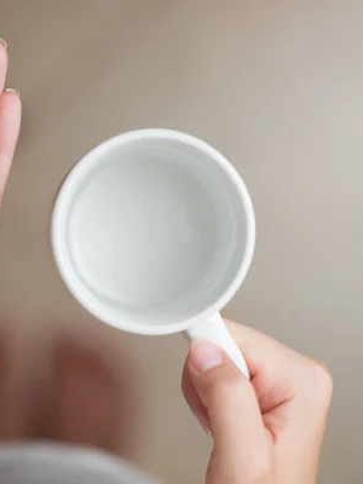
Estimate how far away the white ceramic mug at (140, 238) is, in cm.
48.5
